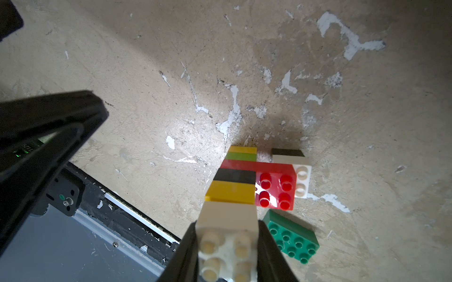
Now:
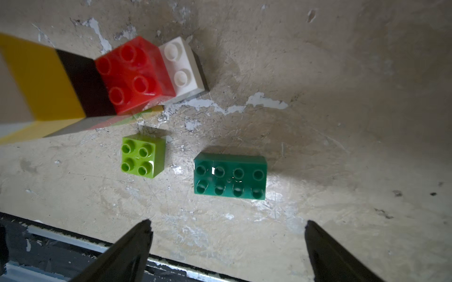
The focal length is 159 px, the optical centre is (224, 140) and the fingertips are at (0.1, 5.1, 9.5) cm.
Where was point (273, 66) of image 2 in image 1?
[354, 185]
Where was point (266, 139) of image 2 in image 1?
[321, 223]
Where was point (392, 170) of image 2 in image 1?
[393, 277]
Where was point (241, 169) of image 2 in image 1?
[301, 243]
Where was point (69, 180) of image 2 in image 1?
[156, 179]
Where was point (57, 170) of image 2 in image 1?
[149, 168]
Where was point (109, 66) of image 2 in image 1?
[269, 186]
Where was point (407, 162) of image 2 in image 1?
[406, 277]
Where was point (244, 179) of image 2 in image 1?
[299, 248]
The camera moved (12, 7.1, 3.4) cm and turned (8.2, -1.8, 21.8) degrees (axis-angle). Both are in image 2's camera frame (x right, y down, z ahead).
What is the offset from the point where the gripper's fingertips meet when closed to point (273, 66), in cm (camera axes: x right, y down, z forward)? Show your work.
Same point in image 1: (354, 185)
Lens distortion: small
Corrected for the turn = (354, 185) rotated by (-8.2, 1.8, -21.8) degrees = (379, 155)
Parallax in x = 379 - 273 = 106 px
Pixels from centre = 379 - 224 = 155 px
Depth = (focal length * move right - pixels from centre * move ahead) / parallax = (159 * 12 - 155 * 3.4) / 106 = (1908 - 527) / 106 = 1381 / 106 = 13.0 cm
Right of the camera ≈ 4.0 cm
Down from the camera ≈ -5.6 cm
From the fingertips = (right, down, depth) - fingertips = (4.0, -5.6, 13.0) - (0.1, 5.1, 9.5) = (3.9, -10.7, 3.5) cm
Would the fingertips close on that exact spot? no
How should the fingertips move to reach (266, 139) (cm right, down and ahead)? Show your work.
Same point in image 1: (321, 223)
Lens distortion: small
Corrected for the turn = (321, 223) rotated by (-8.2, 1.8, -21.8) degrees = (366, 207)
Parallax in x = 366 - 266 = 100 px
Pixels from centre = 366 - 224 = 142 px
Depth = (focal length * move right - pixels from centre * move ahead) / parallax = (159 * 12 - 142 * 3.4) / 100 = (1908 - 482.8) / 100 = 1425.2 / 100 = 14.3 cm
Right of the camera = (x - centre x) * depth / focal length = (266 - 224) * 14.3 / 159 = 3.8 cm
Down from the camera = (y - centre y) * depth / focal length = (139 - 140) * 14.3 / 159 = -0.1 cm
From the fingertips = (right, down, depth) - fingertips = (3.8, -0.1, 14.3) - (0.1, 5.1, 9.5) = (3.7, -5.2, 4.8) cm
Would the fingertips close on that exact spot? no
